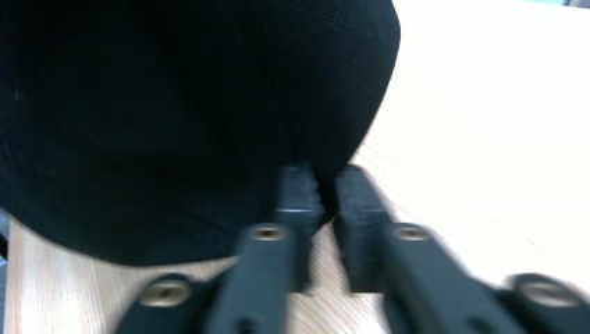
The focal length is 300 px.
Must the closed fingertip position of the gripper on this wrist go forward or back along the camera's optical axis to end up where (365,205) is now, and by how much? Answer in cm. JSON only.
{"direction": "back", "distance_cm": 3.2}

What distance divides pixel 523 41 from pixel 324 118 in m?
0.340

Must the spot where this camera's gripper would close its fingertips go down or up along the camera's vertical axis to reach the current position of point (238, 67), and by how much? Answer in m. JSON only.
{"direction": "up", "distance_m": 0.036}

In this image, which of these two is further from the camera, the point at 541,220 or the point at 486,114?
the point at 486,114

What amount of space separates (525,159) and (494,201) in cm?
4.6

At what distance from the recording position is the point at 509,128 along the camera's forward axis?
0.225 meters

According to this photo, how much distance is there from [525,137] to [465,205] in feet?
0.273

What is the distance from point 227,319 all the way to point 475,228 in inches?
6.66

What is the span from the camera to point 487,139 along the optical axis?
0.221 m

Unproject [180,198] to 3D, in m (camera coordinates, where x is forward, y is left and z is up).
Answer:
(0.137, 0.052, -0.014)

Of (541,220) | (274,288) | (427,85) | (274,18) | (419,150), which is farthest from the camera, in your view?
(427,85)

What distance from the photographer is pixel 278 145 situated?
108mm

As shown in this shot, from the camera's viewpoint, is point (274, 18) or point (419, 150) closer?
point (274, 18)

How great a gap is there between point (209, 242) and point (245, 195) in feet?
0.108

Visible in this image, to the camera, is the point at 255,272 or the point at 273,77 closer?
the point at 255,272

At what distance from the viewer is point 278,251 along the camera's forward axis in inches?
2.49

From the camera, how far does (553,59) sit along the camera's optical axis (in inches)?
11.10

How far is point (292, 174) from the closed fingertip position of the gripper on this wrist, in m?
0.016

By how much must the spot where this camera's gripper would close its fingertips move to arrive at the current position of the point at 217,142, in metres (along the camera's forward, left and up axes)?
(0.009, 0.040, 0.016)

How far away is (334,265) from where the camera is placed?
0.169 metres

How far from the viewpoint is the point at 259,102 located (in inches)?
3.79

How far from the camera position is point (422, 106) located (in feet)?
0.863

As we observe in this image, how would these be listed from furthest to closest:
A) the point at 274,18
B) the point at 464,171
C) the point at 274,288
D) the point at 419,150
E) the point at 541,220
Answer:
the point at 419,150 > the point at 464,171 > the point at 541,220 > the point at 274,18 > the point at 274,288

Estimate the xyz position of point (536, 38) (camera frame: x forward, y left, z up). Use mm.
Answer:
(314, -253, 135)

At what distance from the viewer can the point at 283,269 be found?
0.058 meters

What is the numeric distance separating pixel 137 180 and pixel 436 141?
203mm

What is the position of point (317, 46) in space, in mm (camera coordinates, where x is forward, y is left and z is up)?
(80, -6, 32)
